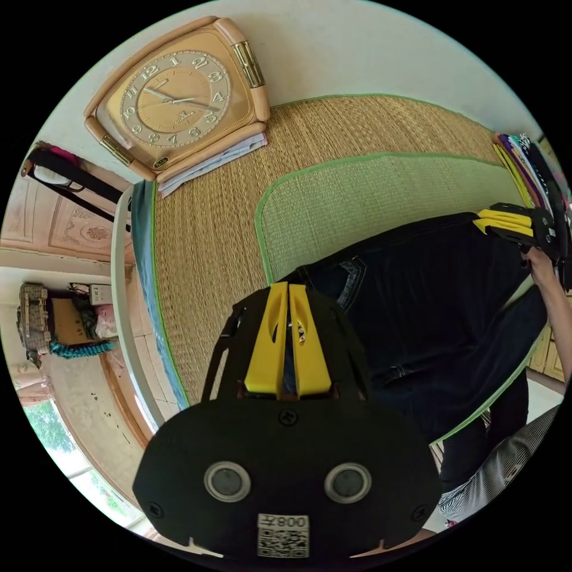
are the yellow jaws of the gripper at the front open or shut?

they're shut, or very nearly so.

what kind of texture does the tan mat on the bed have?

woven, straw-like

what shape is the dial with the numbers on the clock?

the dial is a rounded oval.

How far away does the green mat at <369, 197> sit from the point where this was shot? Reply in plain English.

0.345 m, roughly.

